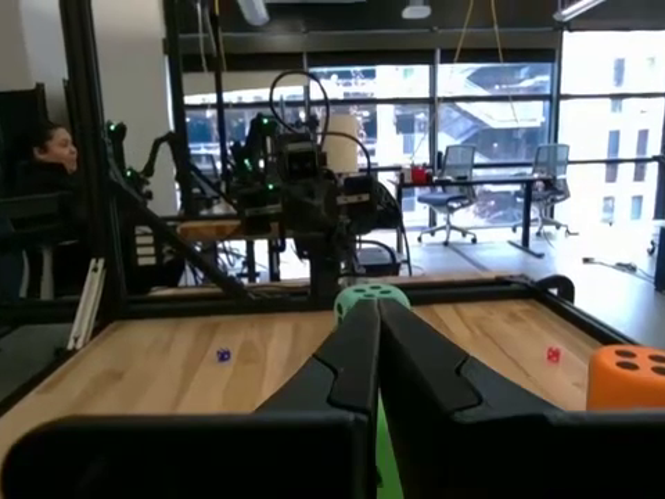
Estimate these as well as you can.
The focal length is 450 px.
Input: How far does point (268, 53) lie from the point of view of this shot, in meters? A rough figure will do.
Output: 4.55 meters.
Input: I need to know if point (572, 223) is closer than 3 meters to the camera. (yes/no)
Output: No
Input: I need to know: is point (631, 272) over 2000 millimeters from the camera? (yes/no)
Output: Yes
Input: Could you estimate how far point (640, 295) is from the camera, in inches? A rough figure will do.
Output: I'd say 128 inches.
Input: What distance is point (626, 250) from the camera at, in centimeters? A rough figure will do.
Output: I'd estimate 425 centimeters.
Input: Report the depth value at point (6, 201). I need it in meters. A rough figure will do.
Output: I'd estimate 0.80 meters.
